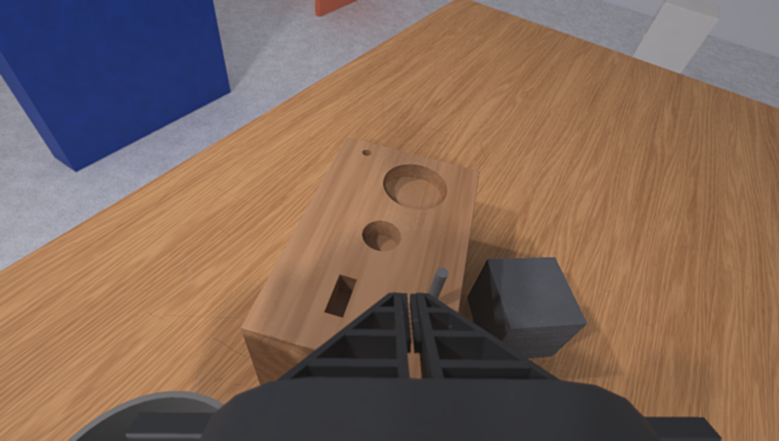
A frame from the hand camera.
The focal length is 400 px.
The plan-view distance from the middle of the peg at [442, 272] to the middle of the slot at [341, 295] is 43 millimeters.
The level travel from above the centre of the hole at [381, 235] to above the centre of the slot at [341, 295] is 44 millimeters.
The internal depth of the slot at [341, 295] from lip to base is 16 millimeters.
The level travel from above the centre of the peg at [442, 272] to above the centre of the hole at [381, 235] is 50 millimeters.
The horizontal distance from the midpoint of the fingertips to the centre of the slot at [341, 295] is 37 millimeters.
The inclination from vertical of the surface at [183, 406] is 0 deg.
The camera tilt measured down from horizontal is 48 deg.
